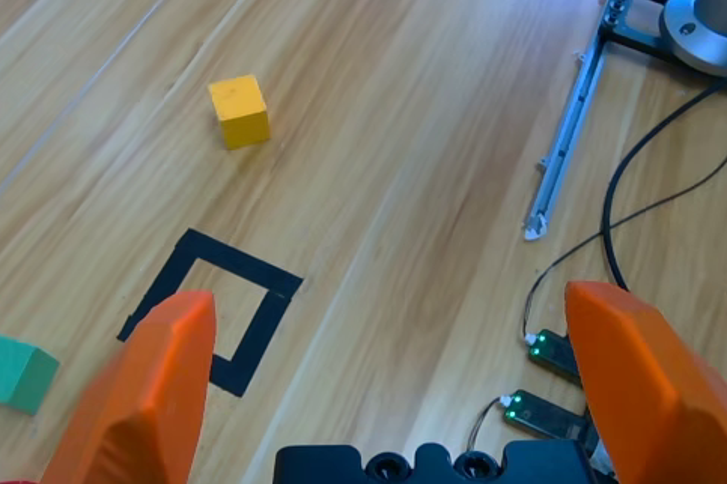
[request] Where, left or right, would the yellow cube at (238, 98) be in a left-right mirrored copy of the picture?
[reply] right
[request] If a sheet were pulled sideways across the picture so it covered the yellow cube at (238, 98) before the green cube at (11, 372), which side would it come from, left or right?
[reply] right
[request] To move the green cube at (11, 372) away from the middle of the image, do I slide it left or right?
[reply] left
